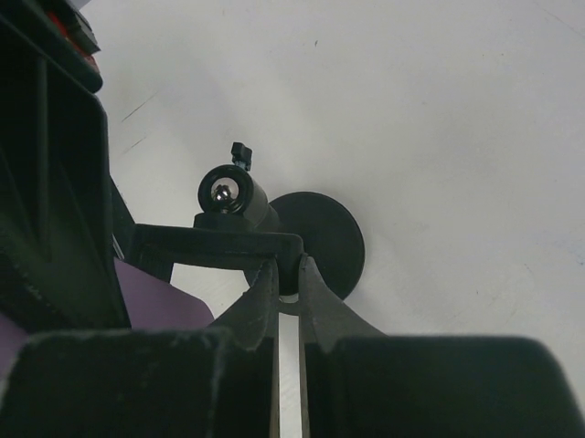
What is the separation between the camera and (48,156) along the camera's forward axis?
8.4 centimetres

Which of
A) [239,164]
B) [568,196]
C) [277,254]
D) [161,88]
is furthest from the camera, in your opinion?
[161,88]

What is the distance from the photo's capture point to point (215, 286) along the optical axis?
0.343 metres

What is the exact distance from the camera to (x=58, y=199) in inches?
3.15

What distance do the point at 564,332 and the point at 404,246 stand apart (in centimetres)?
13.1

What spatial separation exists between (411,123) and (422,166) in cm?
4.5

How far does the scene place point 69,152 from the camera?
0.297 feet

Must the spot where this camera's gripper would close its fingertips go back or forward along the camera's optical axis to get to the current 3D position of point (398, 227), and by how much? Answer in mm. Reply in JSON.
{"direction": "forward", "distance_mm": 165}

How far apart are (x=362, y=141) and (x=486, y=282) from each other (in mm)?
165

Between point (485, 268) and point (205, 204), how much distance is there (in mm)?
239

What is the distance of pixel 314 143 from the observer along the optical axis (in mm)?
355

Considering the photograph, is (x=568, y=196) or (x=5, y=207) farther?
(x=568, y=196)

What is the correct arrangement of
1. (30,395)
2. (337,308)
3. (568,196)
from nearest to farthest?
(30,395)
(337,308)
(568,196)

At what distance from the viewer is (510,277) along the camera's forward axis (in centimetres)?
28.3

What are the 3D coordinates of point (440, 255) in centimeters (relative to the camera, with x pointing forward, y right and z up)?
(30.0, 12.4, -2.6)

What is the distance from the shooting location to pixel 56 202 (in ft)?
0.259

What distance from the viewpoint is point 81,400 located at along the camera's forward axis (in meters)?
0.030

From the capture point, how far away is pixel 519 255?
0.285 meters

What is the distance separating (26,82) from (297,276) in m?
0.100

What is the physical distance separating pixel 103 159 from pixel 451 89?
1.072ft

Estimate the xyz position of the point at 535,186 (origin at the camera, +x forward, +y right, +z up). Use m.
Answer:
(0.295, 0.202, 0.031)

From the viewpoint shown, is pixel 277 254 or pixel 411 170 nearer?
pixel 277 254

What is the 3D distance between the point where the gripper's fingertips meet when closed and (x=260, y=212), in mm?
37

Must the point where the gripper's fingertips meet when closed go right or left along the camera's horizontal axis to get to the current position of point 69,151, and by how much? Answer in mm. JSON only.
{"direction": "left", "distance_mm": 56}

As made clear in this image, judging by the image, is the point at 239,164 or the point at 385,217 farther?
the point at 385,217

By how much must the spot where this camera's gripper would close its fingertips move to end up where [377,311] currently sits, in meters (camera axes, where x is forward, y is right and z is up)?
(0.152, 0.072, -0.057)

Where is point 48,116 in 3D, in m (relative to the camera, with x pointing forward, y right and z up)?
(0.088, -0.061, 0.027)
